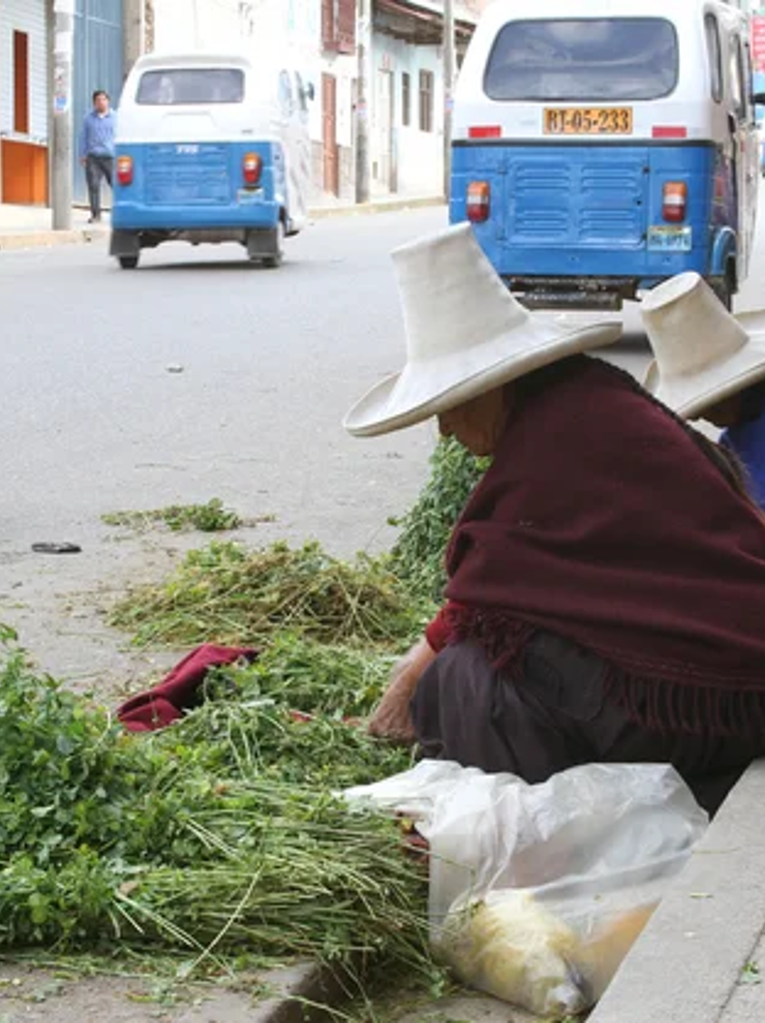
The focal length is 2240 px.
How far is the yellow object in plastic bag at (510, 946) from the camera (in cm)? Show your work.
Edge pixels: (434, 944), (577, 944)
True size ≈ 22.5 cm
Size in the image = 577 − 434 = 143 px
Depth = focal length × true size / size in the image = 2240 × 22.5 / 143 = 352.4 cm
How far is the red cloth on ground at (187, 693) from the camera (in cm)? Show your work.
Edge pixels: (126, 730), (236, 645)
True size ≈ 29.3 cm
Size in the image = √((236 − 126)² + (730 − 645)²) = 139 px
Depth = focal length × true size / size in the image = 2240 × 29.3 / 139 = 472.2 cm
